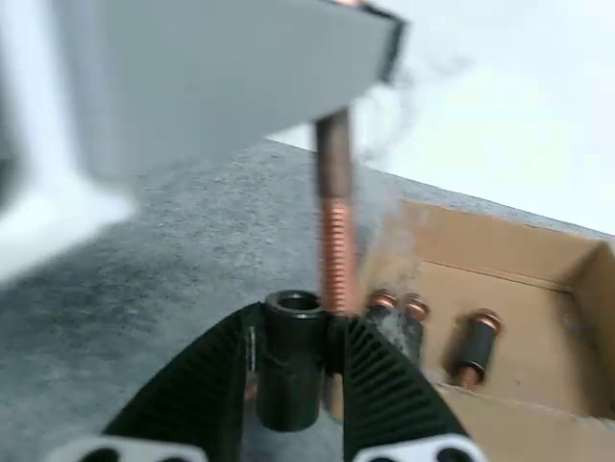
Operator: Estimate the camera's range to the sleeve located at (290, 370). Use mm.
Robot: about 110 mm
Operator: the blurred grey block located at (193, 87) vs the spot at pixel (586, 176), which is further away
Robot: the spot at pixel (586, 176)
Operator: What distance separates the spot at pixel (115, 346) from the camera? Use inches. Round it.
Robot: about 9 in
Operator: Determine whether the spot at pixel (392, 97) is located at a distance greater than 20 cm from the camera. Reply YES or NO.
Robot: YES
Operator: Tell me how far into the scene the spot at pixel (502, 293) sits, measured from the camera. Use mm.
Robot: about 312 mm
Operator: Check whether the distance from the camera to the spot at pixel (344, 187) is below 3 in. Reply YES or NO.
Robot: NO
